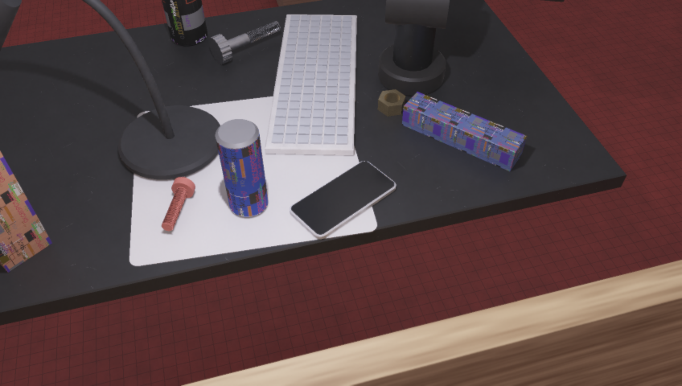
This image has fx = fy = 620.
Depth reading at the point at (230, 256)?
The depth is 79 centimetres.

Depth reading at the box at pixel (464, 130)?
The depth is 89 centimetres.

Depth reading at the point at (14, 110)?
The depth is 98 centimetres.

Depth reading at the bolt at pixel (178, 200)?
The depth is 82 centimetres.

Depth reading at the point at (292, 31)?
The depth is 110 centimetres.

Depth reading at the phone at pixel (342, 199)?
The depth is 84 centimetres.

